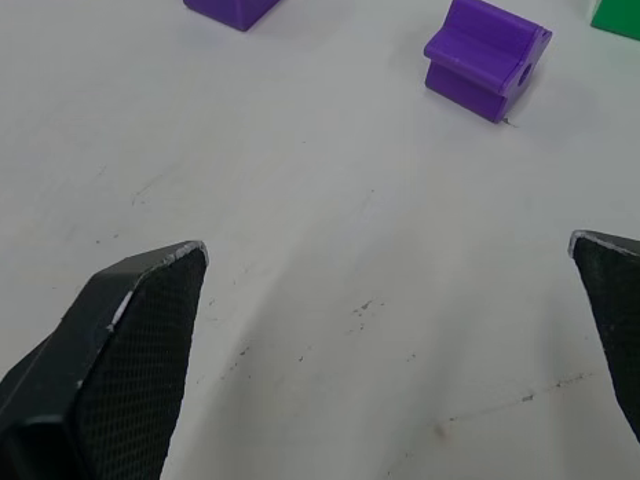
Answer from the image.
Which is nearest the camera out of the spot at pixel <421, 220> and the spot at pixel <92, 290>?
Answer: Should be the spot at pixel <92, 290>.
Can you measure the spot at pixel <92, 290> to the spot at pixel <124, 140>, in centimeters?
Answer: I'd say 11.6 centimeters.
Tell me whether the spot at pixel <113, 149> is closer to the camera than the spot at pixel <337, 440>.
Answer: nope
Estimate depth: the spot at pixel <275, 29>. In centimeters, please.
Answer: The depth is 21.4 centimeters.
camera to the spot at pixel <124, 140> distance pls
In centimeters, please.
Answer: 17.8 centimeters.
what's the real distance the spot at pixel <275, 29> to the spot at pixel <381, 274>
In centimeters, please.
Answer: ~11.9 centimeters
